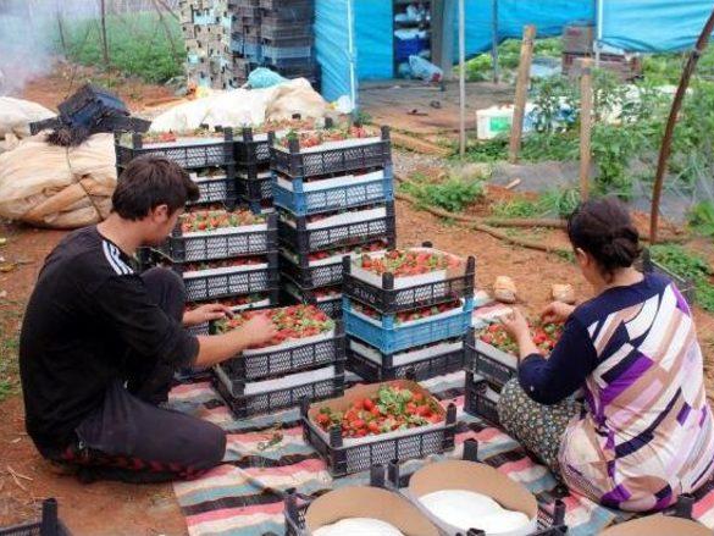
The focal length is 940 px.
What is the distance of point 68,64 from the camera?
1947 centimetres

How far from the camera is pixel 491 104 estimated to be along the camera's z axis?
14.2m

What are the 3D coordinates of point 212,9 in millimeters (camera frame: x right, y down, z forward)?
(-2214, -3979, 14438)

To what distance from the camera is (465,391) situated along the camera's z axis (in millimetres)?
4848

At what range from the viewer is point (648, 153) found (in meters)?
8.81

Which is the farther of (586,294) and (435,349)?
(586,294)

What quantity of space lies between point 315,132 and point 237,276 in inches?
43.8

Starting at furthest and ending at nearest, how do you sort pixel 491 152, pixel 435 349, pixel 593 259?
pixel 491 152 → pixel 435 349 → pixel 593 259

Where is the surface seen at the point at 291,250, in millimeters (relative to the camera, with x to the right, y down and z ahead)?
(-392, -102, 5576)

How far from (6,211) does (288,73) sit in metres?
6.25

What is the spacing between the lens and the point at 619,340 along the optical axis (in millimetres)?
3543

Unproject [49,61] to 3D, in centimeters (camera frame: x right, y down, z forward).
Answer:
(-660, -442, 2019)

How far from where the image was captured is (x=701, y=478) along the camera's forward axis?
3846mm

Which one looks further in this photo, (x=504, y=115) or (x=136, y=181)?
(x=504, y=115)

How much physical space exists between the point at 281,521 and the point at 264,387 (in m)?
0.97

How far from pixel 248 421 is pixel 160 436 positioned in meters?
0.75

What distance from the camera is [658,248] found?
7.14m

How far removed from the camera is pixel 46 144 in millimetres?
8390

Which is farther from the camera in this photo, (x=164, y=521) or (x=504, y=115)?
(x=504, y=115)

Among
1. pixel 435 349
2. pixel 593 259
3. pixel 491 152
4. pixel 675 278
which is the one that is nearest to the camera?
pixel 593 259

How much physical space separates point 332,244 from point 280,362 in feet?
3.40

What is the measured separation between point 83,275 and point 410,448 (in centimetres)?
164

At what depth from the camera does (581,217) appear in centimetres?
355
